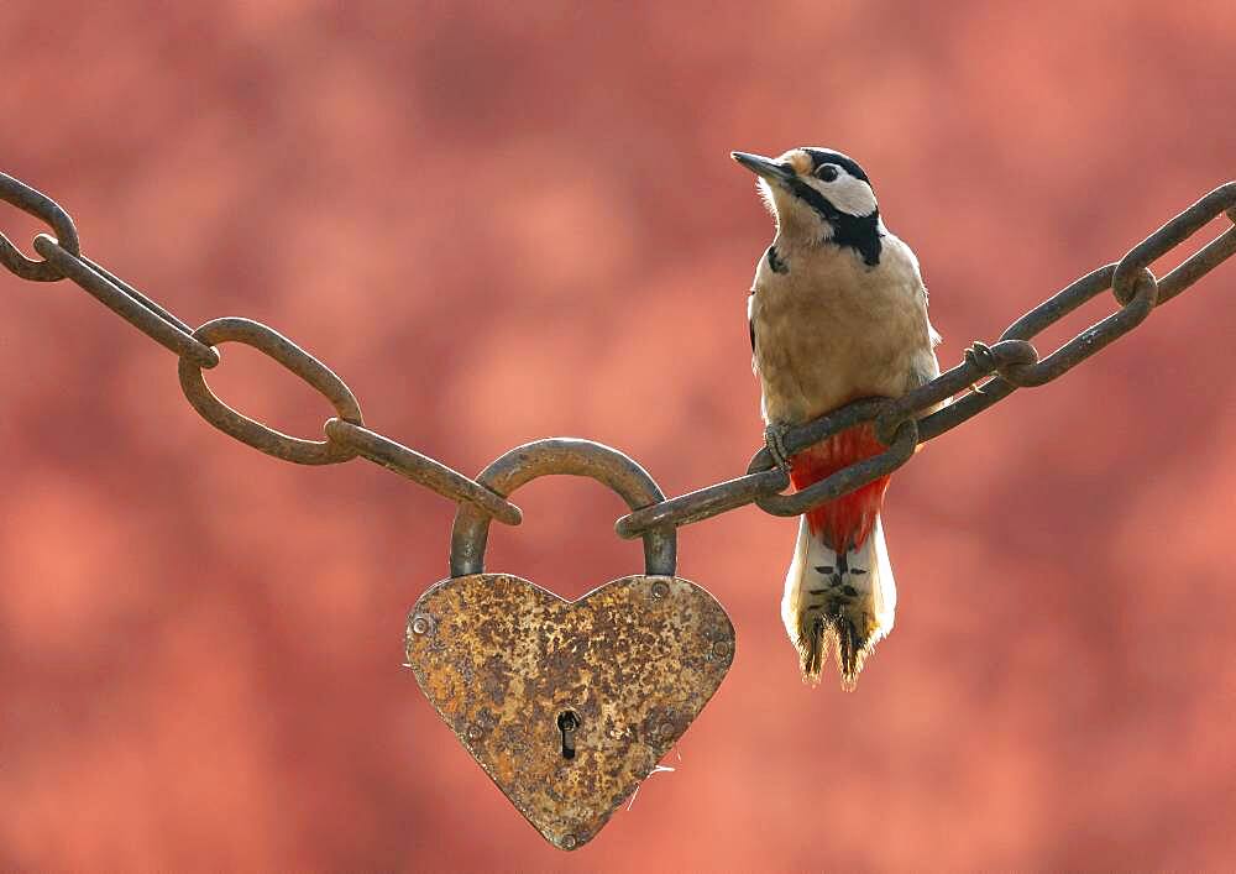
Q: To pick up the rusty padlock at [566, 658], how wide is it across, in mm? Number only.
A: 114
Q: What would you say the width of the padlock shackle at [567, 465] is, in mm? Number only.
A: 70
